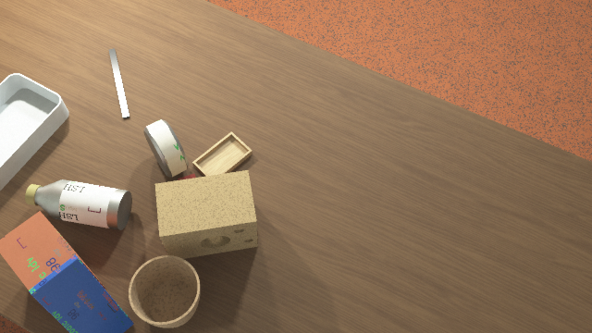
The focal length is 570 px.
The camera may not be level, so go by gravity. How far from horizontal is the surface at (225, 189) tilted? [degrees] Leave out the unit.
0
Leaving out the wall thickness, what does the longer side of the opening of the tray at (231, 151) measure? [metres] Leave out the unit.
0.075
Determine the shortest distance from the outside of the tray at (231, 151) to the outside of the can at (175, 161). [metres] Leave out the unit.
0.010
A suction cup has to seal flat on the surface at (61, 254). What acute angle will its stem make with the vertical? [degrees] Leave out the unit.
0
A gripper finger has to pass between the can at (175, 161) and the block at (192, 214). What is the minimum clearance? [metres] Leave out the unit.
0.041
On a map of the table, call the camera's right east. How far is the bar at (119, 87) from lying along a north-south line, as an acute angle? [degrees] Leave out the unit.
22
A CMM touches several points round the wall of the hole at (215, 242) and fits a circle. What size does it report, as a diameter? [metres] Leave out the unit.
0.043
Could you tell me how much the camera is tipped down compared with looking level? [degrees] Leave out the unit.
61
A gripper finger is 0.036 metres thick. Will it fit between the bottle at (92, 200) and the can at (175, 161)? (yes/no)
Yes
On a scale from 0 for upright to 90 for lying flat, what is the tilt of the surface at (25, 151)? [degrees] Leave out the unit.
0
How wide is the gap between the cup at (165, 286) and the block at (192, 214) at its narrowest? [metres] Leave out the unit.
0.017
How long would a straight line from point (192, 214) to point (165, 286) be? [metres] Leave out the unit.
0.123
